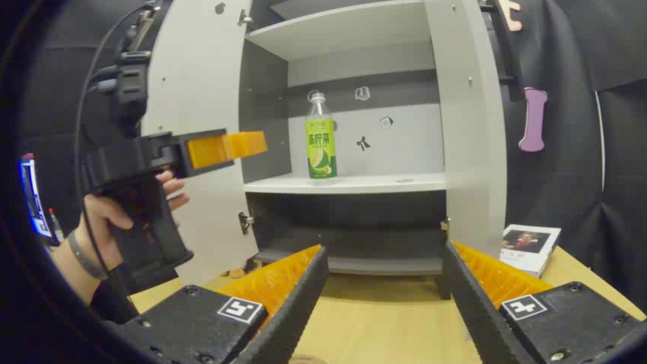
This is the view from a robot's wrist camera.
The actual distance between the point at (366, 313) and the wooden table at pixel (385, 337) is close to 10.3 centimetres.
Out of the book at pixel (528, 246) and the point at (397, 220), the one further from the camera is the point at (397, 220).
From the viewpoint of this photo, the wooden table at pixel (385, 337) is 41.4 centimetres away.
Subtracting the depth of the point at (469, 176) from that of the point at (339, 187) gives 22.6 centimetres.
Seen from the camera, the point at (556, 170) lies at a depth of 64.0 centimetres.
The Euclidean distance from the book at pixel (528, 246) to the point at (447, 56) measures 58.3 centimetres.
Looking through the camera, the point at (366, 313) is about 51.3 centimetres away.
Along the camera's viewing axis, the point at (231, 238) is 55.2 centimetres out.
